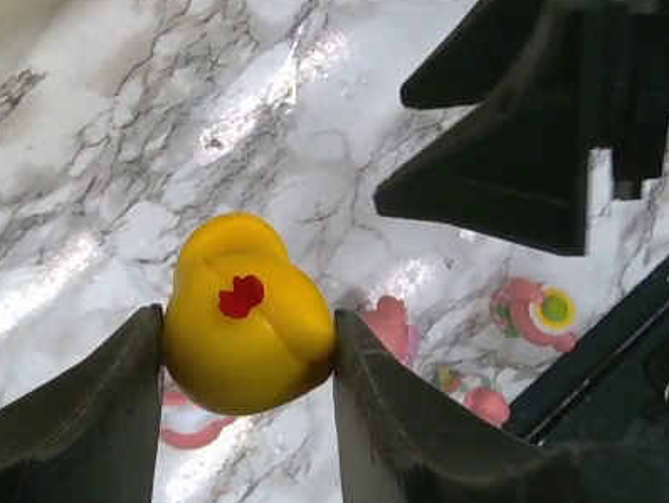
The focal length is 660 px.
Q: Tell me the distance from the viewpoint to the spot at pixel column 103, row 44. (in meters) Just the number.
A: 0.416
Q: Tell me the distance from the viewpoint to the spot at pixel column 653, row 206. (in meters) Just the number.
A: 0.521
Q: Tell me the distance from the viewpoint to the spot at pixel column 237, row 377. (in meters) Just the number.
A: 0.128
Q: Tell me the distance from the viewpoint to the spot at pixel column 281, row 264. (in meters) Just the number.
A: 0.135
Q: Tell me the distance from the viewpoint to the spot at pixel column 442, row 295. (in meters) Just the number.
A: 0.477
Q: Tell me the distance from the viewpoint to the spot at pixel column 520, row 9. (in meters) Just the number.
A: 0.262
